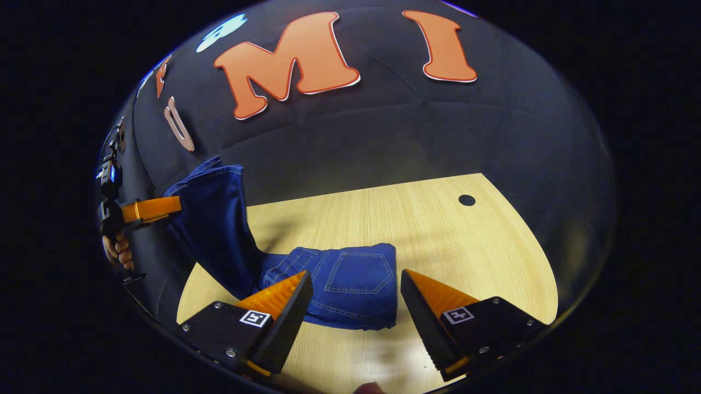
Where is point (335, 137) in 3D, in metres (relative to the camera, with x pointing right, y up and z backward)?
(-0.044, 0.203, -0.456)

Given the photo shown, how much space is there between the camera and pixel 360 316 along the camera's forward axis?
0.250 m

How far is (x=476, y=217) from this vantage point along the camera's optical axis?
38.8cm

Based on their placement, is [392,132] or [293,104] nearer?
[293,104]

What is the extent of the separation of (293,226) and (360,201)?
9.42 inches

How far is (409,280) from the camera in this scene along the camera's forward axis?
0.407 feet

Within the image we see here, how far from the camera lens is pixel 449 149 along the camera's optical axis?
1.551 ft

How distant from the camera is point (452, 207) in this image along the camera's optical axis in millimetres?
447

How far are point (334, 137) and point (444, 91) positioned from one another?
34.1 centimetres

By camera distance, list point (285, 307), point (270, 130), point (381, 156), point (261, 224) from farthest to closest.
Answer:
point (261, 224) > point (381, 156) > point (270, 130) > point (285, 307)

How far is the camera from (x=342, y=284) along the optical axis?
1.029ft

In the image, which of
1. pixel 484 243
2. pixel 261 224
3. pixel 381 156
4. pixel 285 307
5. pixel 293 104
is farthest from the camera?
pixel 261 224

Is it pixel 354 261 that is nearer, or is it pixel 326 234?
pixel 354 261

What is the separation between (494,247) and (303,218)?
57.1 centimetres

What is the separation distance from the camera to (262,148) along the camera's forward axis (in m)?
0.480

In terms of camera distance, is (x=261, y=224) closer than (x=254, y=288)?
No

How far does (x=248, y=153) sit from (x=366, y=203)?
1.439ft

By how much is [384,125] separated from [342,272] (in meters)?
0.423

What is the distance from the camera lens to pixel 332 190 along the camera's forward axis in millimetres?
632

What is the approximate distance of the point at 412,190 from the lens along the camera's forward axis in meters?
0.557

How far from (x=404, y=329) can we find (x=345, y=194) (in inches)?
20.08

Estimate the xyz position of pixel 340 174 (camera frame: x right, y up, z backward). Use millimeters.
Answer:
(-38, 101, -570)

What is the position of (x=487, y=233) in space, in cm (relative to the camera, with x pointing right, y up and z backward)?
(33.9, -9.1, -33.5)
